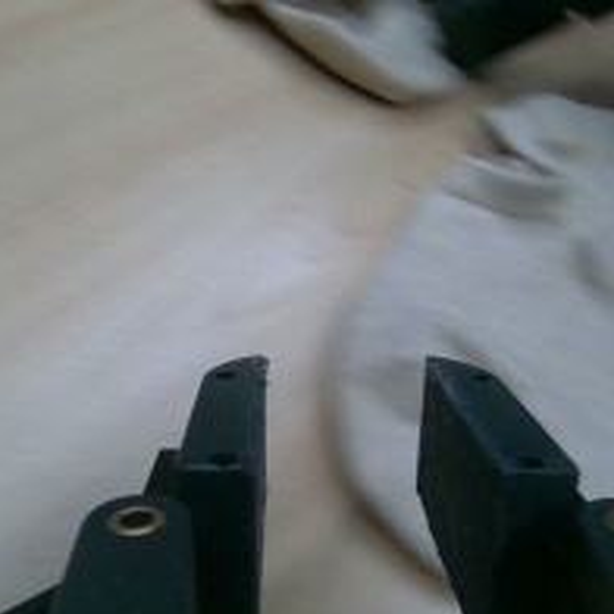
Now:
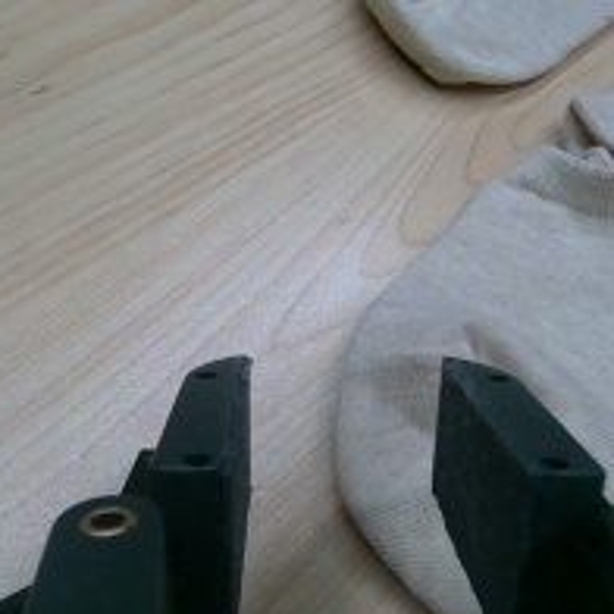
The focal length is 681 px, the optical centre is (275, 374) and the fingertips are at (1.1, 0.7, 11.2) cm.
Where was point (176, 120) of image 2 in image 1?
[131, 102]
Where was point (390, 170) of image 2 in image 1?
[329, 167]
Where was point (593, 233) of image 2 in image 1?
[518, 235]
